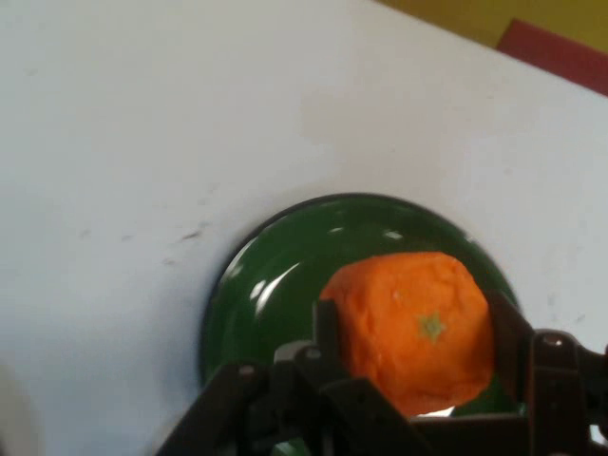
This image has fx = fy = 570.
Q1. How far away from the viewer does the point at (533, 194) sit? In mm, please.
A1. The depth is 456 millimetres.

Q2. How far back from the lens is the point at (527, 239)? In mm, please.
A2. About 446 millimetres.

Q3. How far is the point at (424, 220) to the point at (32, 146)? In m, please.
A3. I'd say 0.294 metres.

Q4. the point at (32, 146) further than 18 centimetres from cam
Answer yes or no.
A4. Yes.

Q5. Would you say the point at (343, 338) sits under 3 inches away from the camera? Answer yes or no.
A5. No.

